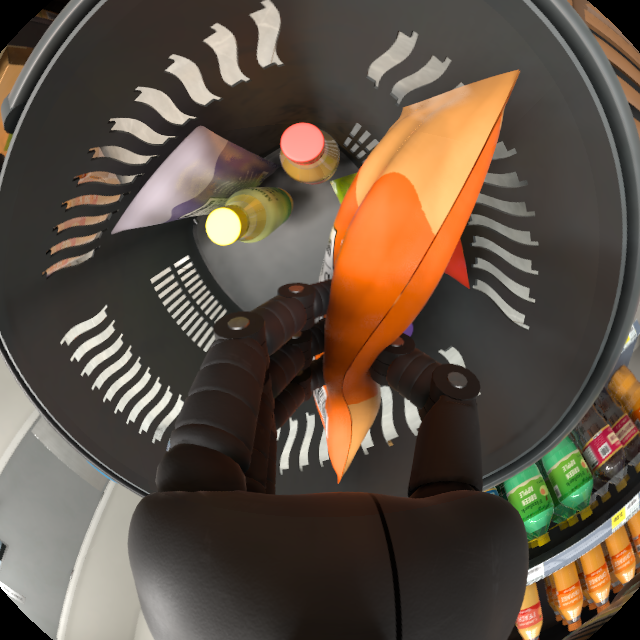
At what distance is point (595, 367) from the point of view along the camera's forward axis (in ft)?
0.263

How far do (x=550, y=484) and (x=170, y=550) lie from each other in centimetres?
94.0

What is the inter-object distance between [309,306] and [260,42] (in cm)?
50.8

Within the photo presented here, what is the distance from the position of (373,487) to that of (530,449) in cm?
12.9

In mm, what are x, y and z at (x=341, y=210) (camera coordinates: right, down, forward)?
(10, -52, 111)

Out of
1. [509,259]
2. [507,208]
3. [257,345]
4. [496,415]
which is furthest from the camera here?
[509,259]

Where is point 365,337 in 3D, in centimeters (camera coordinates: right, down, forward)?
(1.6, 0.6, 8.7)

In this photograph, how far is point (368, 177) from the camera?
0.092 m

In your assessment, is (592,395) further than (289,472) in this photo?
No

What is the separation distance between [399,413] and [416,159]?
21.5 cm

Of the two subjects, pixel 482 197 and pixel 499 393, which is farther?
pixel 482 197

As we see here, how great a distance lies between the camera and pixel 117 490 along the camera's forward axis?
1.250m

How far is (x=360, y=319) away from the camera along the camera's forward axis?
0.086 meters

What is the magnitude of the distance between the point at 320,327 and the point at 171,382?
271 millimetres

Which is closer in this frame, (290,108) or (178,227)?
(290,108)

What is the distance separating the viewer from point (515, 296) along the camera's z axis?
14.4 centimetres

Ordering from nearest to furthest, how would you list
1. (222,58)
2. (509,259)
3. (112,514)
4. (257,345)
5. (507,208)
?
(257,345) < (222,58) < (507,208) < (509,259) < (112,514)

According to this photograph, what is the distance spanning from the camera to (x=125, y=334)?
0.249 metres

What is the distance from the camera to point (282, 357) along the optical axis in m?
0.102

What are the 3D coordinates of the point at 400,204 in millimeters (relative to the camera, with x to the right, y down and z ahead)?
(23, -33, 64)

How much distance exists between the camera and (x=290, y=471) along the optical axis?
23.2cm

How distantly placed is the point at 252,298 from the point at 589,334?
472 mm

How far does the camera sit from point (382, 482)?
175 millimetres
